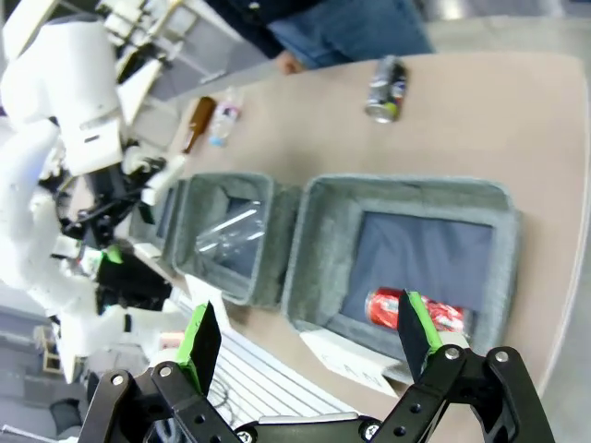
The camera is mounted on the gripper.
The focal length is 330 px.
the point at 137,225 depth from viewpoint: 96.2 centimeters
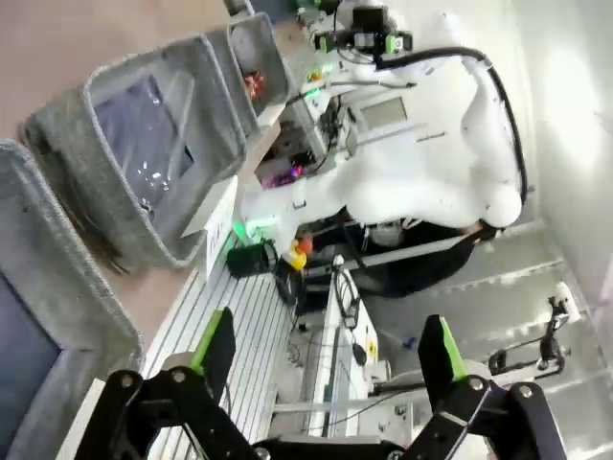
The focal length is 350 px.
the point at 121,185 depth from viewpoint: 27.7 centimeters
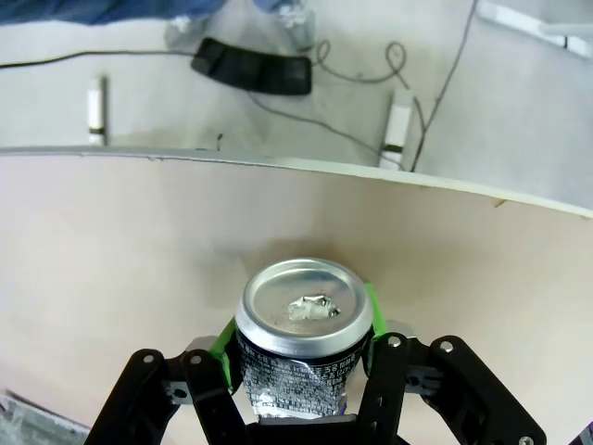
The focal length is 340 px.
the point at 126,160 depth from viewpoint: 13.5 centimeters
